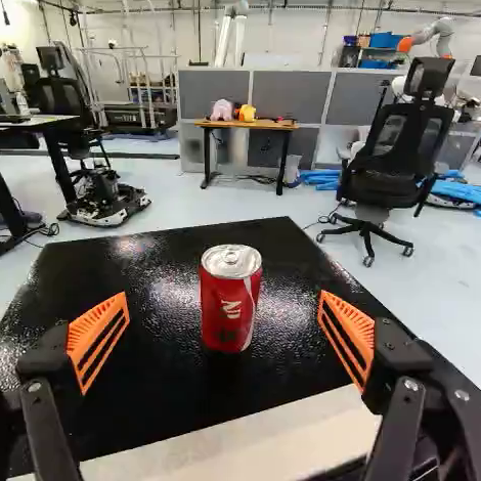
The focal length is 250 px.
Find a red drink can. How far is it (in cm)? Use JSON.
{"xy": [230, 299], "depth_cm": 21.1}
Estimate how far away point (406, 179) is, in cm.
156.3
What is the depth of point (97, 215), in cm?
201.0
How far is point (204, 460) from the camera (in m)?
0.188
